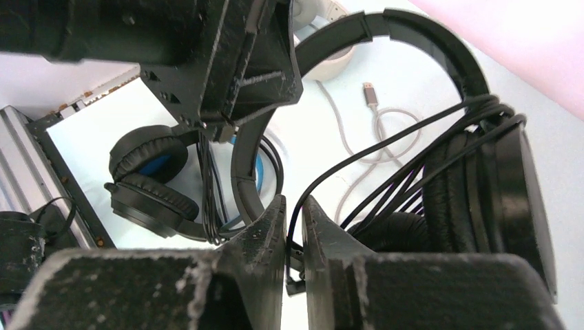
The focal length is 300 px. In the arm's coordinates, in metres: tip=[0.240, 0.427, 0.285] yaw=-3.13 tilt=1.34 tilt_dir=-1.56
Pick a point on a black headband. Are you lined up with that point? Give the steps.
Black headband: pixel (410, 29)
Spot straight below the gripper: (295, 268)
Offset right in the image ≈ 0.061 m
Offset up in the image ≈ 0.079 m
Image right, in the arm's axes = (cos(yaw), sin(yaw)) = (cos(-3.13), sin(-3.13)) = (-1.000, -0.012)
Image up, in the arm's axes = (-sin(yaw), cos(yaw)) = (0.012, -1.000)
Move = offset right × image right + offset up × image up = 0.061 × (-1.000, -0.012) + 0.079 × (0.012, -1.000) = (-0.060, -0.080) m
Target = tip + move = (0.240, 0.427) + (-0.060, -0.080) = (0.180, 0.347) m
Distance to move = √((-0.060)² + (-0.080)²) = 0.100 m
Lined up (within 0.02 m)? 0.100 ≥ 0.02, so no
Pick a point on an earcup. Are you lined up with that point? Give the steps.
Earcup: pixel (136, 181)
Spot straight below the gripper: (295, 268)
Offset right in the image ≈ -0.182 m
Offset up in the image ≈ 0.083 m
Image right, in the arm's axes = (cos(yaw), sin(yaw)) = (cos(-3.13), sin(-3.13)) = (-1.000, -0.012)
Image up, in the arm's axes = (-sin(yaw), cos(yaw)) = (0.012, -1.000)
Move = offset right × image right + offset up × image up = -0.182 × (-1.000, -0.012) + 0.083 × (0.012, -1.000) = (0.183, -0.081) m
Target = tip + move = (0.240, 0.427) + (0.183, -0.081) = (0.423, 0.346) m
Distance to move = √(0.183² + (-0.081)²) = 0.200 m
Lined up (within 0.02 m)? 0.200 ≥ 0.02, so no
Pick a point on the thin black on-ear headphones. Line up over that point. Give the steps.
Thin black on-ear headphones: pixel (479, 213)
Spot straight below the gripper: (295, 268)
Offset right in the image ≈ 0.068 m
Offset up in the image ≈ -0.019 m, ignoring height (the point only appears above the landing spot because of the viewpoint)
Image right, in the arm's axes = (cos(yaw), sin(yaw)) = (cos(-3.13), sin(-3.13)) = (-1.000, -0.012)
Image up, in the arm's axes = (-sin(yaw), cos(yaw)) = (0.012, -1.000)
Move = offset right × image right + offset up × image up = 0.068 × (-1.000, -0.012) + (-0.019) × (0.012, -1.000) = (-0.068, 0.018) m
Target = tip + move = (0.240, 0.427) + (-0.068, 0.018) = (0.172, 0.445) m
Distance to move = √((-0.068)² + 0.018²) = 0.070 m
Already lined up (within 0.02 m)? 0.070 ≥ 0.02, so no
